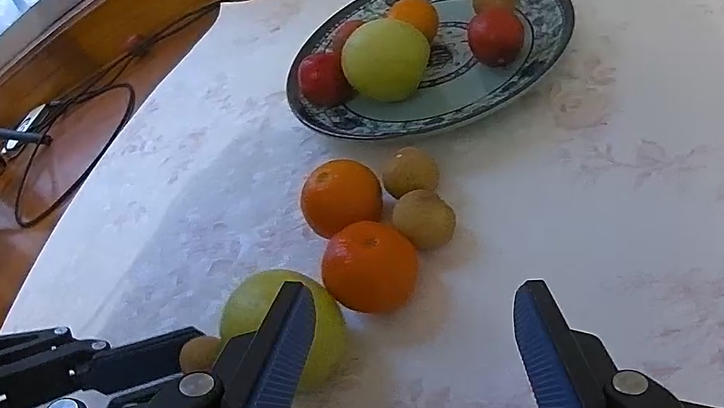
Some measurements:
width of the green apple @ (387, 52) in scene: 0.045 m
the blue patterned plate z-depth: 0.250 m
camera-to-green apple @ (387, 52) distance: 0.237 m
straight-line distance the blue patterned plate @ (461, 91) to the green apple @ (387, 52): 0.044 m
